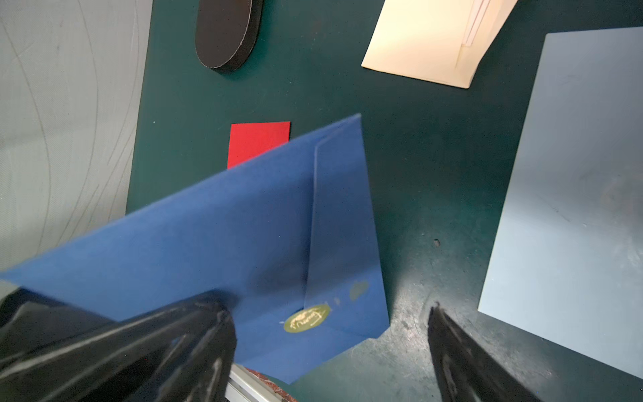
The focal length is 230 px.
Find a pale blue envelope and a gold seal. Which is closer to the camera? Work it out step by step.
Pale blue envelope: at (574, 191), depth ~ 16.6 cm
Gold seal: at (306, 321), depth ~ 13.8 cm
Compare the depths: 13.8 < 16.6
Closer to the camera: gold seal
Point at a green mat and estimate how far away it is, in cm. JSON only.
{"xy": [435, 156], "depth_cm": 20.7}
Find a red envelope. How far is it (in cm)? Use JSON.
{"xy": [259, 142], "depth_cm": 29.0}
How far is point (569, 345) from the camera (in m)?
0.162
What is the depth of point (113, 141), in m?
0.447
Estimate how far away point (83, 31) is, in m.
0.397
